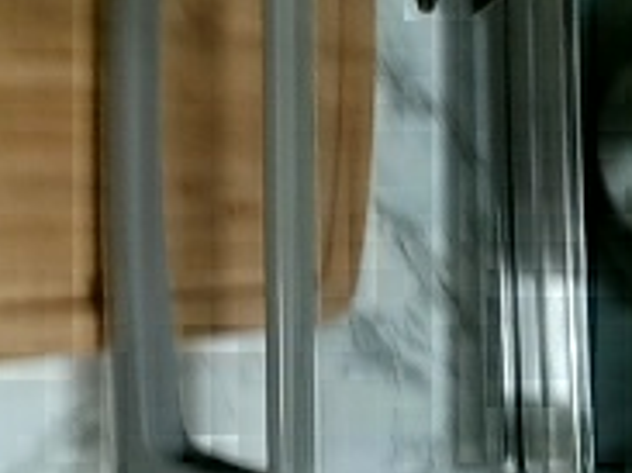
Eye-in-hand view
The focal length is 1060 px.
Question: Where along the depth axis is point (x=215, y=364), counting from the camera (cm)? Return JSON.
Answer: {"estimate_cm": 37.0}

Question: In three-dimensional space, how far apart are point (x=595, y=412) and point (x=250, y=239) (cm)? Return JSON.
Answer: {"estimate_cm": 16.8}

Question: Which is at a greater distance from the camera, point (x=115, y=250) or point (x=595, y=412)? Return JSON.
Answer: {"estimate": "point (x=595, y=412)"}

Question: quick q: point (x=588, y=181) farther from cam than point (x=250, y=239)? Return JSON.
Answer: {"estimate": true}

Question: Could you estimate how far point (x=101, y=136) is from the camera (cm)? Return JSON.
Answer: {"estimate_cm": 32.0}

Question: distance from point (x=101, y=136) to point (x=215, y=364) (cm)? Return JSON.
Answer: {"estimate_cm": 9.5}

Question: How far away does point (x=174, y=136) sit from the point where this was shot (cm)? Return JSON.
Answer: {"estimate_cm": 34.0}

